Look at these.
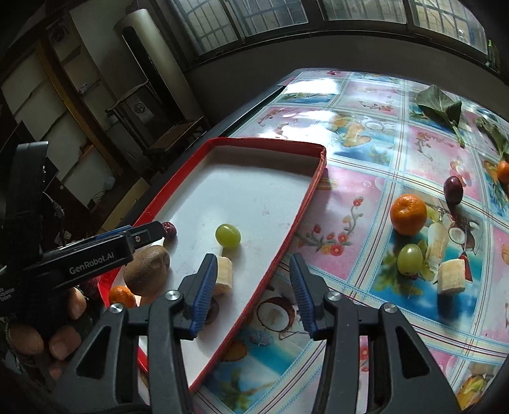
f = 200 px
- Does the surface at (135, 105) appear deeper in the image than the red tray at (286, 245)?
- Yes.
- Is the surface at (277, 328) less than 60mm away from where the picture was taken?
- No.
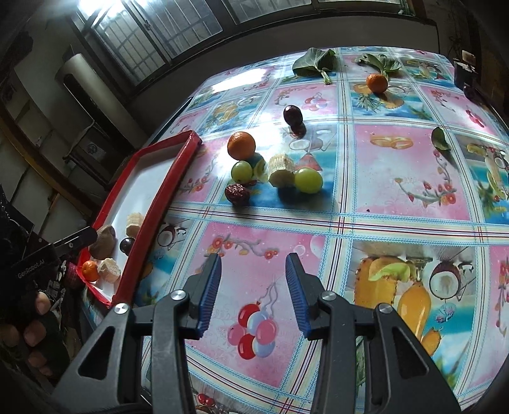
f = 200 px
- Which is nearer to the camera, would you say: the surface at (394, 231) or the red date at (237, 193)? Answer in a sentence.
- From the camera's viewpoint, the closer of the surface at (394, 231) and the red date at (237, 193) is the surface at (394, 231).
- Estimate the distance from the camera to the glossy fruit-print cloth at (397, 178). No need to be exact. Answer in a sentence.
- The glossy fruit-print cloth at (397, 178) lies at roughly 144mm from the camera.
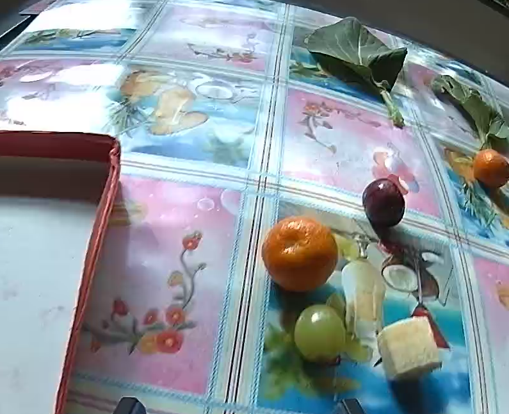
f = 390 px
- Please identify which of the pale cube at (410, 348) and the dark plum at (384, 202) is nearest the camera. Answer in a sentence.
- Of the pale cube at (410, 348) and the dark plum at (384, 202), the shallower in depth is the pale cube.
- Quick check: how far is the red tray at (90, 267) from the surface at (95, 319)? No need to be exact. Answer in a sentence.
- Measured point to point, the red tray at (90, 267) and the surface at (95, 319) are 32mm apart.
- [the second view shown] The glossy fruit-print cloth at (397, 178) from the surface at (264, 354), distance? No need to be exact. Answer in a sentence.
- The glossy fruit-print cloth at (397, 178) and the surface at (264, 354) are 187mm apart.
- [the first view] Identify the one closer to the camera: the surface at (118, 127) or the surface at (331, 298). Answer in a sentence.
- Out of the surface at (118, 127) and the surface at (331, 298), closest to the camera is the surface at (331, 298).
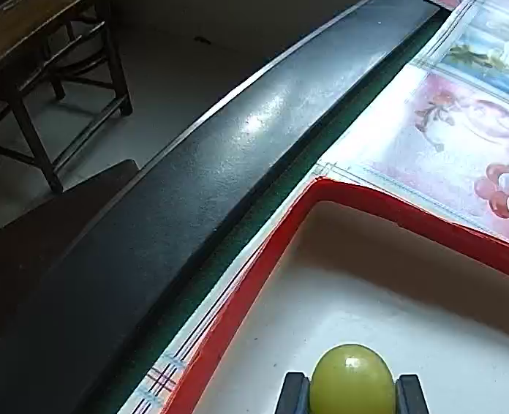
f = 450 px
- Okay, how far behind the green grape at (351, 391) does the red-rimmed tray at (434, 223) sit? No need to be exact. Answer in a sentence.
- The difference in camera distance, the red-rimmed tray at (434, 223) minus the green grape at (351, 391), is 93mm.
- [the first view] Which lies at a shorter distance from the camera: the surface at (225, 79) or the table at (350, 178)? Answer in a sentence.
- Of the table at (350, 178) and the surface at (225, 79), the one nearer the lens is the table at (350, 178).
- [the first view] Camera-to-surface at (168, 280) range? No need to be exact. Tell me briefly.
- The depth of the surface at (168, 280) is 197mm.
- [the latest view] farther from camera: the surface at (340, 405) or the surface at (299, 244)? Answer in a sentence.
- Of the pair the surface at (340, 405) and the surface at (299, 244), the one farther out is the surface at (299, 244).
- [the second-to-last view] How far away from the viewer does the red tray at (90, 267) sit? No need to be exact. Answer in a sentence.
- The distance from the camera to the red tray at (90, 267) is 153mm.
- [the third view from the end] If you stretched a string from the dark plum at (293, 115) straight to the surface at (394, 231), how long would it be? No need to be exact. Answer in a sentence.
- Measured in 3D, the distance from the dark plum at (293, 115) to the surface at (394, 231) is 179mm.
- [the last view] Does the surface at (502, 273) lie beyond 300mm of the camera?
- No.
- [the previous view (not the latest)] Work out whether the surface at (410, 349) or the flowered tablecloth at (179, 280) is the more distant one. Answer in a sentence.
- Comparing the flowered tablecloth at (179, 280) and the surface at (410, 349), the more distant object is the flowered tablecloth at (179, 280).
